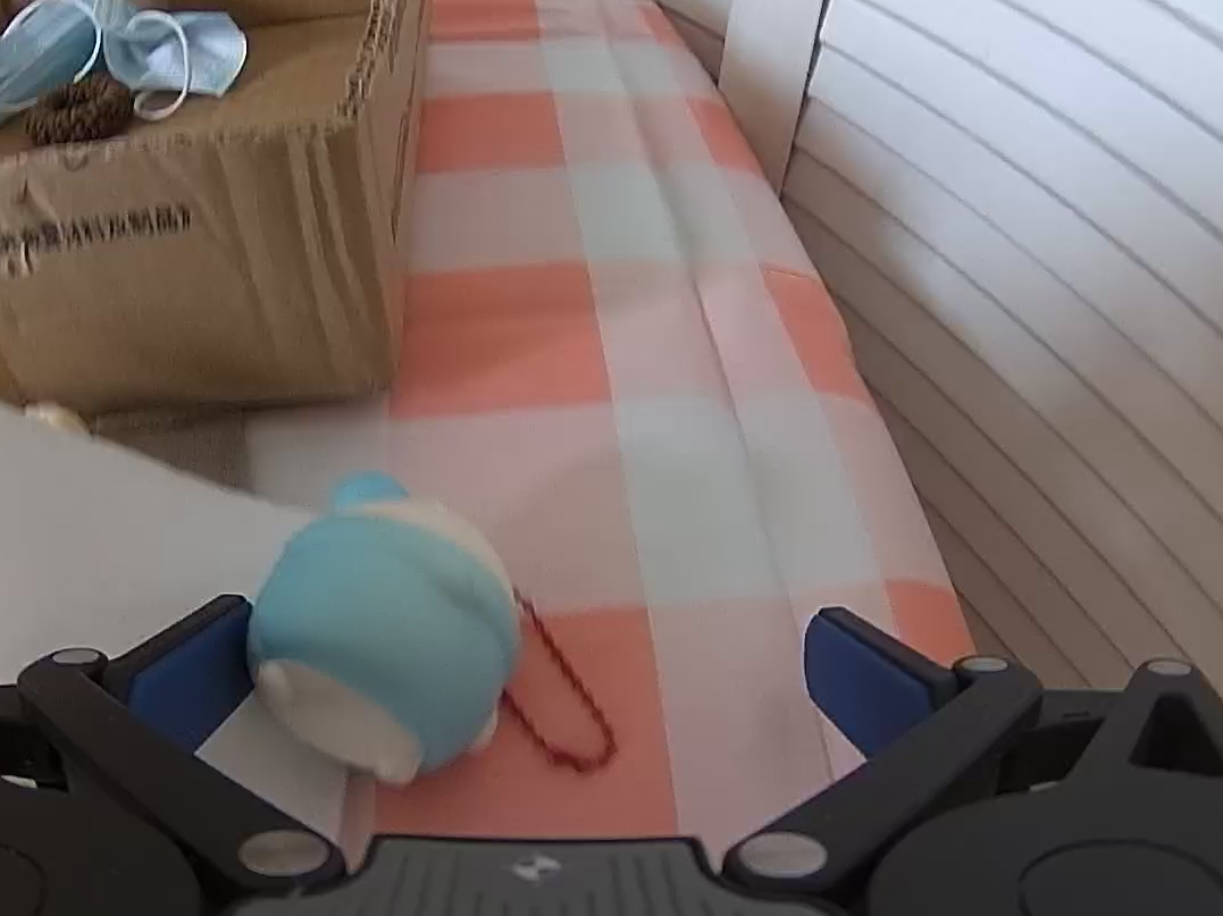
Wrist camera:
range to the light blue face mask at (x=169, y=57) ... 30.4 cm
the small blue plush toy at (x=384, y=630) width, estimated ... 4.2 cm
camera range to the small blue plush toy at (x=384, y=630) ... 12.4 cm
nearer item, the brown scrunchie at (x=94, y=108) vs the cardboard box at (x=220, y=251) ... the cardboard box
